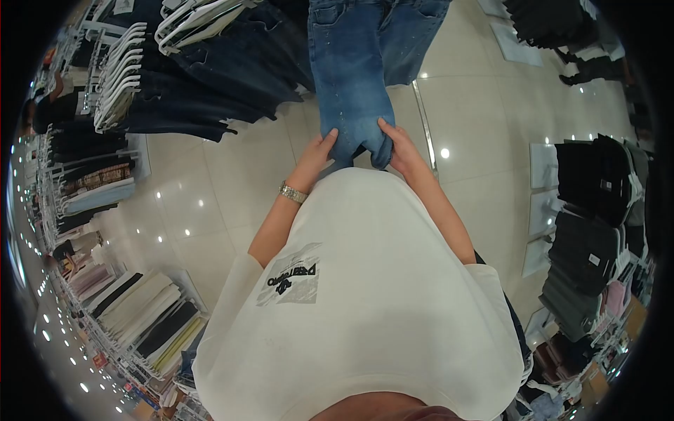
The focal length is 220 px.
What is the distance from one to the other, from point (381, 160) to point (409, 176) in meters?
0.08

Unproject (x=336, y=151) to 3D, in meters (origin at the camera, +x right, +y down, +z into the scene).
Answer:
(0.001, -0.128, 0.482)

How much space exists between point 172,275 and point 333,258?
95.77 inches

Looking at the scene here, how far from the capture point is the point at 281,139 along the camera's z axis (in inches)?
58.68

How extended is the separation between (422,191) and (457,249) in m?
0.14

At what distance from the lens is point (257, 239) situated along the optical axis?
42.8 cm

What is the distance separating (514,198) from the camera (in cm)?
149.0

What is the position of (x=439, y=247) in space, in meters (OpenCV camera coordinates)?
(0.150, 0.059, 0.282)

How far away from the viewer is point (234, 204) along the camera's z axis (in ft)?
5.32

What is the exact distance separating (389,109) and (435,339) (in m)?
0.46

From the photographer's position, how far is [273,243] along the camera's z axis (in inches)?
16.41

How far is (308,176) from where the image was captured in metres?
0.44

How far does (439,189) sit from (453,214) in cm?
6.2

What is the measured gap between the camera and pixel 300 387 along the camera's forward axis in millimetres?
140

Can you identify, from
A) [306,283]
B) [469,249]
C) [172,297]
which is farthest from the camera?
[172,297]

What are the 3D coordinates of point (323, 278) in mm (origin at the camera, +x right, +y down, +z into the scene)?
(-14, 79, 227)

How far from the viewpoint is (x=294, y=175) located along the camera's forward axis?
1.473 feet

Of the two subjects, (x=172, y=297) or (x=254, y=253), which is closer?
(x=254, y=253)

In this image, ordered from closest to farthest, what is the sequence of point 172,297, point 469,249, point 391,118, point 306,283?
1. point 306,283
2. point 469,249
3. point 391,118
4. point 172,297

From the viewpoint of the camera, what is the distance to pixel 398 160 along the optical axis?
1.508ft

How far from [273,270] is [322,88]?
0.49 metres

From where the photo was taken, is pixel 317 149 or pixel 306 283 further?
pixel 317 149
